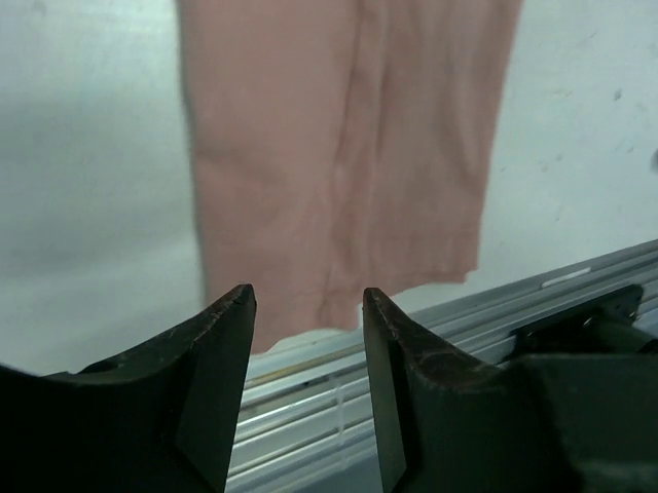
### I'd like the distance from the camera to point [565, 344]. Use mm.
419mm

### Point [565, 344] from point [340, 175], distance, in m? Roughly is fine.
0.34m

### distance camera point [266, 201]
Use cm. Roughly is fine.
22cm

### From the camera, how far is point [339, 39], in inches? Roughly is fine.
8in

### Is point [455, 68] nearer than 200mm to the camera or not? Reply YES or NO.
NO

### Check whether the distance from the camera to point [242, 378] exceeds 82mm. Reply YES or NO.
YES

